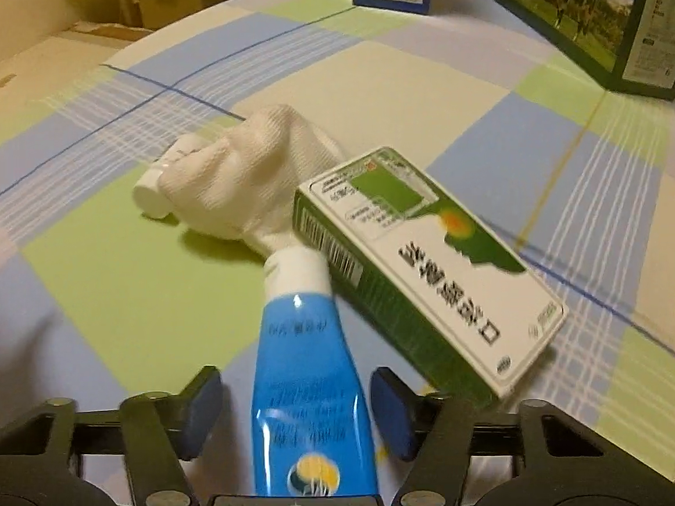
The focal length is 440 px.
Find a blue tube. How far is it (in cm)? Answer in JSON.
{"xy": [310, 422], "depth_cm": 12.8}
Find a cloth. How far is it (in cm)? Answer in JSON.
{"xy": [232, 189], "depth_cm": 18.4}
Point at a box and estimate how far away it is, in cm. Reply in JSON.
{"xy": [446, 291], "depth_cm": 15.3}
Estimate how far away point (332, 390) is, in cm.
13.4
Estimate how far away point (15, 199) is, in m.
0.252
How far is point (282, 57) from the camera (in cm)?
35.1
